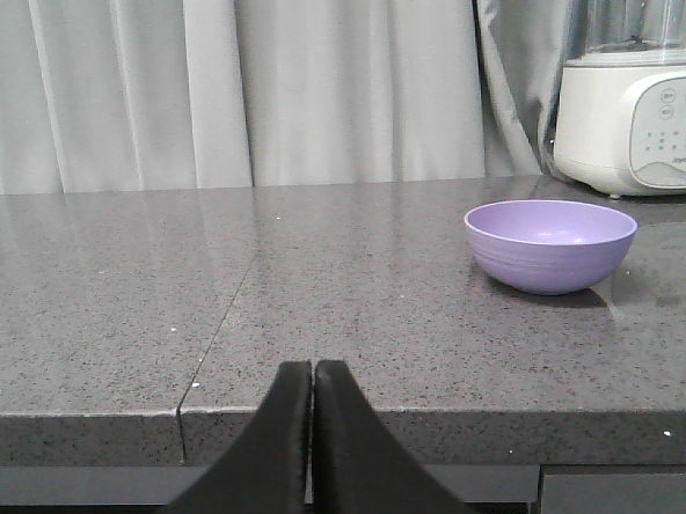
[INFO] the lavender bowl seen at x=545, y=248 horizontal side vs hand: Right
[INFO] fingertip advance needed to reach the lavender bowl seen at x=545, y=248: 0.30 m
